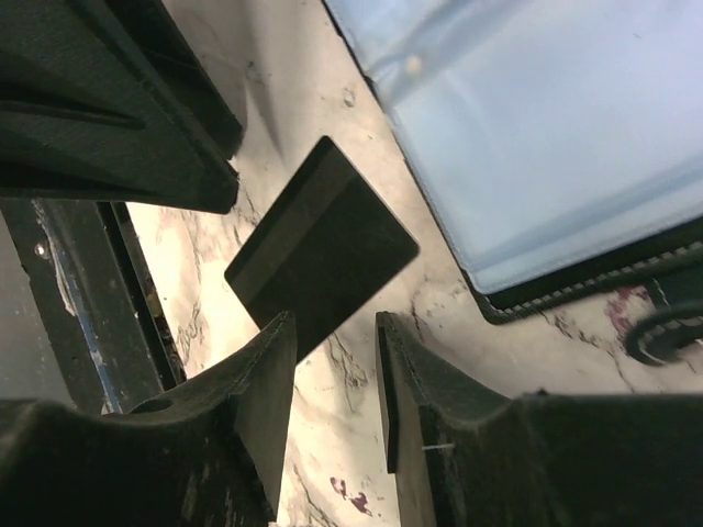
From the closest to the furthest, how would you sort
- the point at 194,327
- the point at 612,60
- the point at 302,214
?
the point at 612,60 < the point at 302,214 < the point at 194,327

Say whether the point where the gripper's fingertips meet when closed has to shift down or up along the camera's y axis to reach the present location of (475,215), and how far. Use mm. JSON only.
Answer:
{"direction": "up", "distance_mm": 34}

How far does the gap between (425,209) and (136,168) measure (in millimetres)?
85

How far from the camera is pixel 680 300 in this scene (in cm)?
10.1

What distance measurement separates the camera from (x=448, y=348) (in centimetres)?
14.2

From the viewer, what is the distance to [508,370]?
132mm

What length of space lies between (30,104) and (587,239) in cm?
13.6

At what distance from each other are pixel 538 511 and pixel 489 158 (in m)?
0.10

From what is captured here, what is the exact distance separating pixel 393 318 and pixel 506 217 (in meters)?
0.05

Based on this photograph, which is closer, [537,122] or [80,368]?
[537,122]

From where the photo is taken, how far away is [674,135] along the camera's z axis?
9.1 centimetres

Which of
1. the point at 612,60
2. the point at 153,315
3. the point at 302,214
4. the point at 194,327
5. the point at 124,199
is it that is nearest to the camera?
the point at 612,60

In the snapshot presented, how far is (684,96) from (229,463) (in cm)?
11.6

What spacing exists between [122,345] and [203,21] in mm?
194

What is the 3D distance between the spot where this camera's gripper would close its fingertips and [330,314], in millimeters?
18

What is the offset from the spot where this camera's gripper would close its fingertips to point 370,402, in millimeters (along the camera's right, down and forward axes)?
(12, 33, 16)

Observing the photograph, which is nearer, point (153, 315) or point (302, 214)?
point (302, 214)

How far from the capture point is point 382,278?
150mm

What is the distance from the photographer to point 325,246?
6.31 inches

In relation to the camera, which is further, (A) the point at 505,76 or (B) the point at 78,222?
(B) the point at 78,222

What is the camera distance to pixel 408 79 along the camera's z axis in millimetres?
121

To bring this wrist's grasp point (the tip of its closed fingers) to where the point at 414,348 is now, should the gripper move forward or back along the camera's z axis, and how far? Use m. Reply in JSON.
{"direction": "back", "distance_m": 0.041}

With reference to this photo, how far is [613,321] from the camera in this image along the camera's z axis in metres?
0.11

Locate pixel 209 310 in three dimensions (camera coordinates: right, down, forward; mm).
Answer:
(-71, 21, 208)

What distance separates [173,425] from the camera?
0.06 metres

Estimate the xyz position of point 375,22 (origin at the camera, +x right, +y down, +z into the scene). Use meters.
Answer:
(0.006, -0.070, 0.123)

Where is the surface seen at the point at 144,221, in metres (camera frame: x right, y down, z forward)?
(-0.110, -0.024, 0.223)
